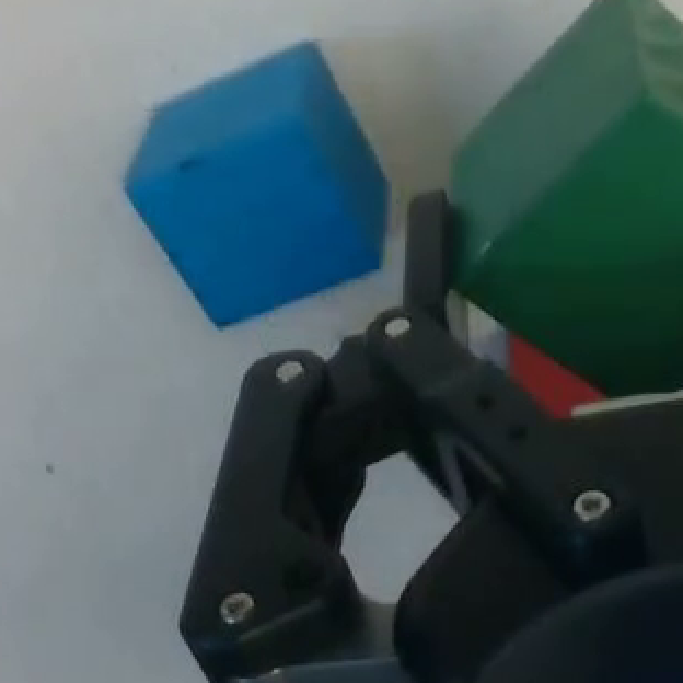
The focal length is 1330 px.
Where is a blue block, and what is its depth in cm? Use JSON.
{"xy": [257, 182], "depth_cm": 33.1}
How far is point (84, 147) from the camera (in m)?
0.381
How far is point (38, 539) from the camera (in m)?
0.471
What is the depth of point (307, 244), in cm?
34.2
